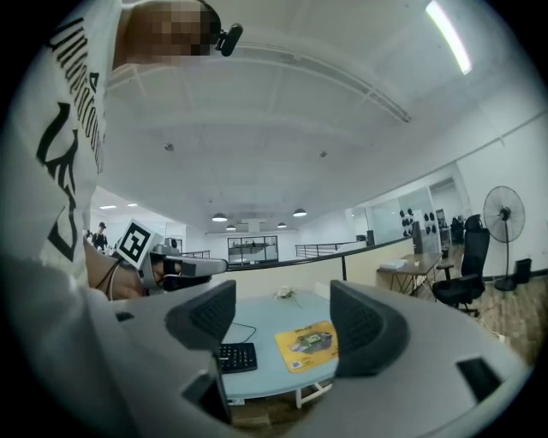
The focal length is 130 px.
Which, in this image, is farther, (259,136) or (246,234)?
(246,234)

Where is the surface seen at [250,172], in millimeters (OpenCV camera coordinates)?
(-897, -1407, 3878)

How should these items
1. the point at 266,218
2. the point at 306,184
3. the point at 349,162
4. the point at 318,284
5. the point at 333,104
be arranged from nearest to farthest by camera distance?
1. the point at 318,284
2. the point at 333,104
3. the point at 349,162
4. the point at 306,184
5. the point at 266,218

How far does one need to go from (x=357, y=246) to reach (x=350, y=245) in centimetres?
25.2

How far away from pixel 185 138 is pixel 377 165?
4.768m

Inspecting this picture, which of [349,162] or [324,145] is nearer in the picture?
[324,145]

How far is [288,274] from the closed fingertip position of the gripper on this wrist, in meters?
1.100

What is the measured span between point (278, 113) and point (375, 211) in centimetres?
525.2

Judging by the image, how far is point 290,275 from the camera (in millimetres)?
1100

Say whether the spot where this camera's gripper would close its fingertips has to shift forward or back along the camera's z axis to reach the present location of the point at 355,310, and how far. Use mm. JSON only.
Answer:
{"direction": "back", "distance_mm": 52}

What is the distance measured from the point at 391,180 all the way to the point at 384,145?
3.279ft

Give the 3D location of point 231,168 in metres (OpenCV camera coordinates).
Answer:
(-1.410, -1.434, 3.575)

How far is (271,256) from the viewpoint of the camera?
23.875 ft

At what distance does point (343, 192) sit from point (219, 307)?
4723mm

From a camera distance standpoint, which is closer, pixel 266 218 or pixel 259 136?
pixel 259 136

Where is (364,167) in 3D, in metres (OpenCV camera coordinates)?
(2.501, -1.459, 3.230)

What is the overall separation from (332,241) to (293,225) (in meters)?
2.613

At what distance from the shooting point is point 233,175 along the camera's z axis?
389.6 cm

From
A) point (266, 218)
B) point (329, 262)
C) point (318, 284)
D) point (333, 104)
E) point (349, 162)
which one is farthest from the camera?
point (266, 218)

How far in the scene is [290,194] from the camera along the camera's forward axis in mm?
5511

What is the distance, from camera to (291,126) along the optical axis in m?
2.495

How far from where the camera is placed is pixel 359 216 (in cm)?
519.0

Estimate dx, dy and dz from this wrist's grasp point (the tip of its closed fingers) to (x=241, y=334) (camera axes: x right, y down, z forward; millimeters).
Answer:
(-177, 529, 387)

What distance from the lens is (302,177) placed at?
446.7cm

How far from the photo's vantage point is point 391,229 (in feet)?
13.211

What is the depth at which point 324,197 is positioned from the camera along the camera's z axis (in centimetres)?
500.5

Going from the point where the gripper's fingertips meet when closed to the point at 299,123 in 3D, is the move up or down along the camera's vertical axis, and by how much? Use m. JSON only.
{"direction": "up", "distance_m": 2.099}
